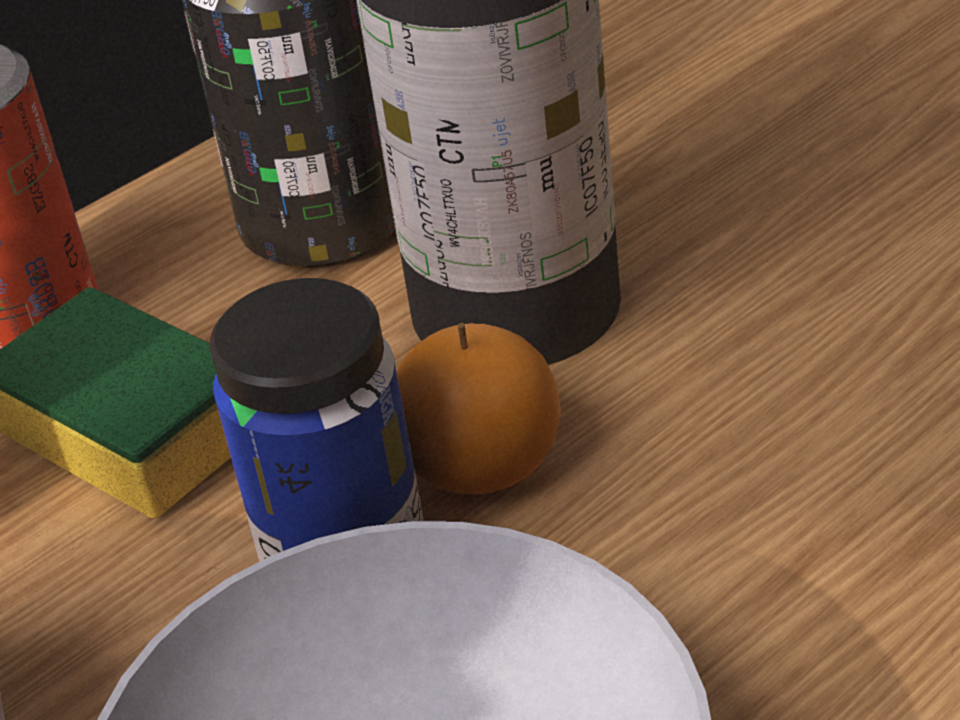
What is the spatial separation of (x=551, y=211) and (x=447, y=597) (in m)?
0.161

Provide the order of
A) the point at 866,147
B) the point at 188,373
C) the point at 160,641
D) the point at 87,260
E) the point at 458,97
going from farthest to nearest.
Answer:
the point at 866,147, the point at 87,260, the point at 188,373, the point at 458,97, the point at 160,641

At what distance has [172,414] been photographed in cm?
65.2

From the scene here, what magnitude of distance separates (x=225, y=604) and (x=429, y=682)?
71 mm

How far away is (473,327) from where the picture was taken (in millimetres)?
638

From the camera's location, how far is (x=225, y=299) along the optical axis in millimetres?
762

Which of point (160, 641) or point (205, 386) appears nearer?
point (160, 641)

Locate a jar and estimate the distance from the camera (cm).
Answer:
[312,413], 56.3 cm

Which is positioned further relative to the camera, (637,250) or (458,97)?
(637,250)

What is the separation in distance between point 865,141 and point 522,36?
0.816 ft

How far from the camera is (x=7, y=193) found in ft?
2.268

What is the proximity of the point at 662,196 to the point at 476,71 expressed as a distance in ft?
0.623

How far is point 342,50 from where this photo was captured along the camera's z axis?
709 millimetres

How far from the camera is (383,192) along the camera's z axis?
761 mm

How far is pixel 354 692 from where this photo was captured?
1.883 ft

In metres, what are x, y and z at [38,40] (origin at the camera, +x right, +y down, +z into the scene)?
(-0.565, -0.409, 2.261)

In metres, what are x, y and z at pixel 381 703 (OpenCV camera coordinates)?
(-0.032, 0.111, 0.573)

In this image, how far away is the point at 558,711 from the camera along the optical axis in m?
0.557
